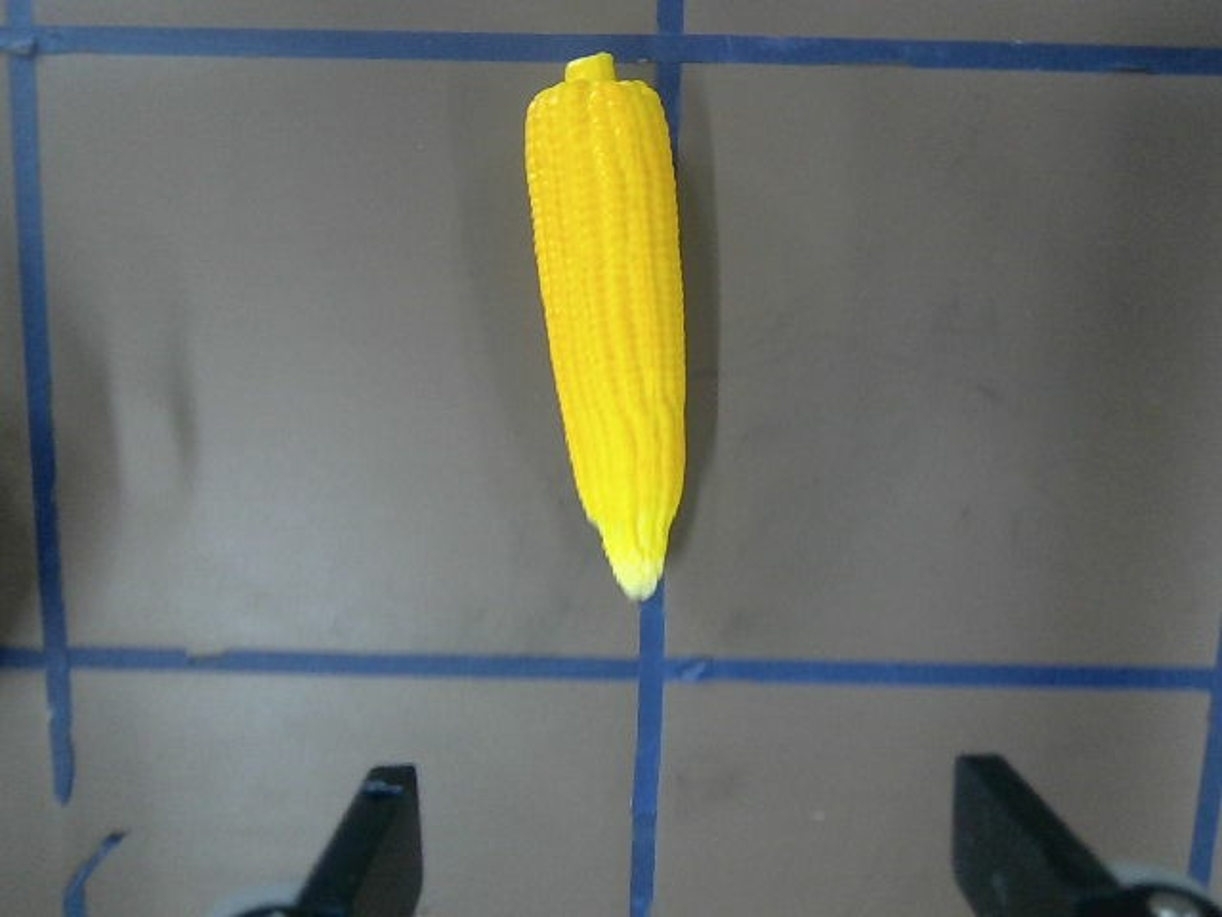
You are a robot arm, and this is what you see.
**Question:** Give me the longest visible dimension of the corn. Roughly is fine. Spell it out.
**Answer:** nineteen centimetres

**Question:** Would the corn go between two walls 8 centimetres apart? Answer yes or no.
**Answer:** yes

